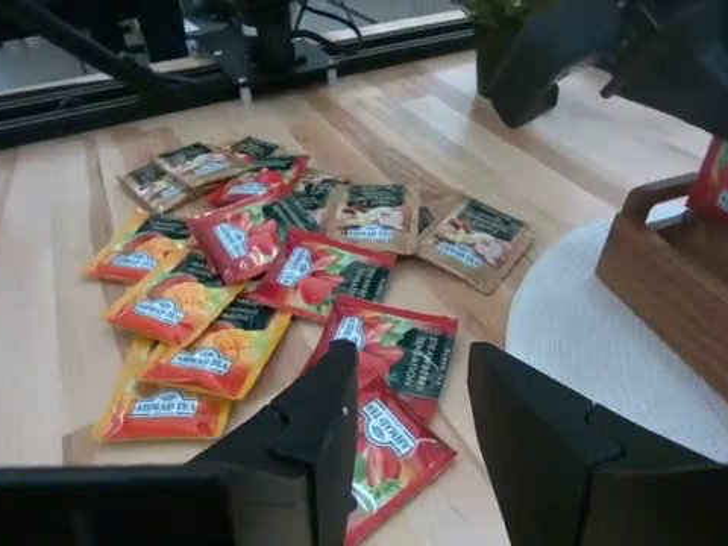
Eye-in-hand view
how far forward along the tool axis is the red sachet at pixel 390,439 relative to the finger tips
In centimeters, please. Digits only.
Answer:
9.3
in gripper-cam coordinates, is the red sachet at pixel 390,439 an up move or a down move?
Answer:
down
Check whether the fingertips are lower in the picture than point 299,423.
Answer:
no
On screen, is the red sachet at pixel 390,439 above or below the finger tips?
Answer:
below
